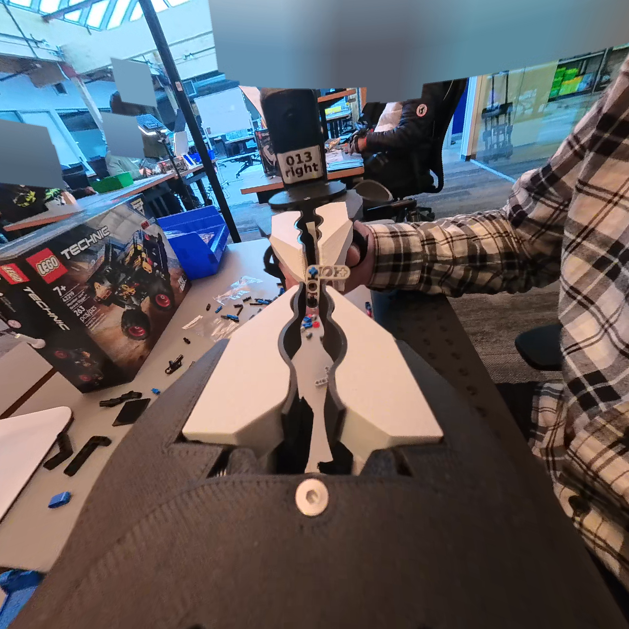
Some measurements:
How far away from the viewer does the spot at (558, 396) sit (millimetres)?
334 mm
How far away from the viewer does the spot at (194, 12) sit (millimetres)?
4302 mm
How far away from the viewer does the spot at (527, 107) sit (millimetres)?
3338 mm
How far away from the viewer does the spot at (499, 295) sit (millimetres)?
1440 mm
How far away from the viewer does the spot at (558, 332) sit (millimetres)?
400 mm
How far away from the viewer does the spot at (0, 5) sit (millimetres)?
3965 mm
